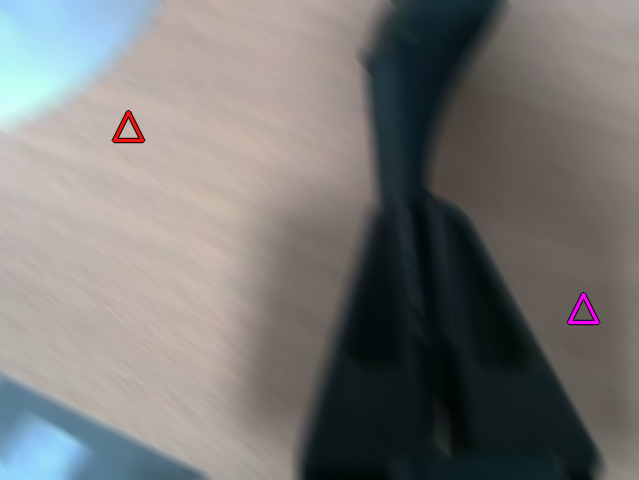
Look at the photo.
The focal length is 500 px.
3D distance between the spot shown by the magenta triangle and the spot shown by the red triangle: 14.8 centimeters
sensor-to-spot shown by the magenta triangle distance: 12.6 centimeters
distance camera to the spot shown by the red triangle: 16.7 centimeters
